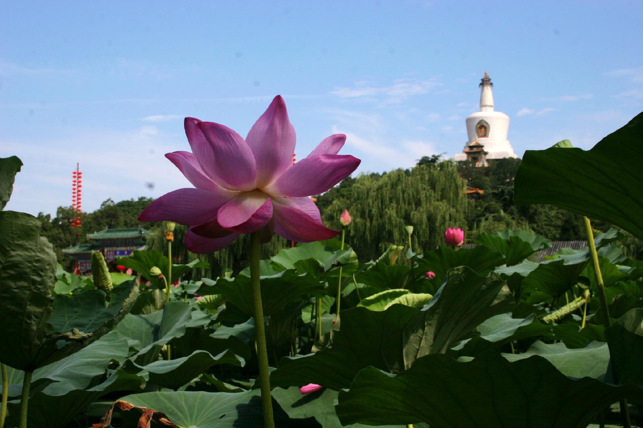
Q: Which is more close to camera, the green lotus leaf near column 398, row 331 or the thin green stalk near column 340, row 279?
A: The green lotus leaf sits closer.
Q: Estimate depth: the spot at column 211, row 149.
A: Roughly 95.4cm from the viewpoint.
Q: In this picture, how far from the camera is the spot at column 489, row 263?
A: The depth is 199.4cm.
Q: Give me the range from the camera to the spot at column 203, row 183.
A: It's 97.6cm away.
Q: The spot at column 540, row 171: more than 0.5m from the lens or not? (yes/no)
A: yes
